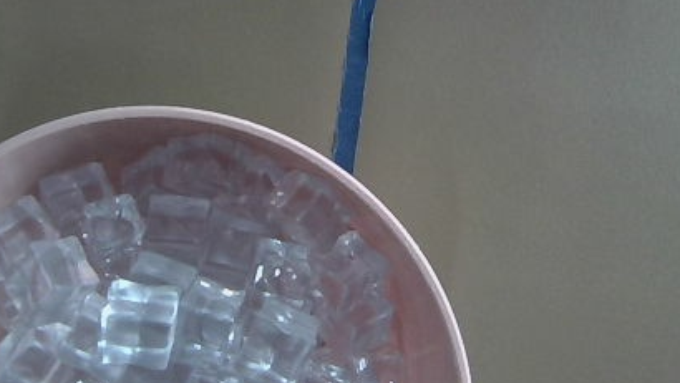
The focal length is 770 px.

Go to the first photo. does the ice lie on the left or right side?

left

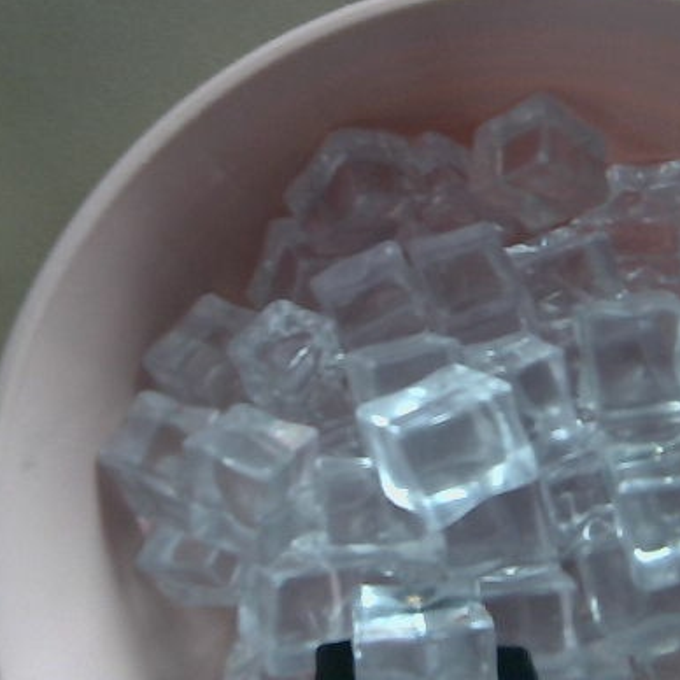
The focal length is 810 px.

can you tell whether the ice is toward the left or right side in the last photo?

right

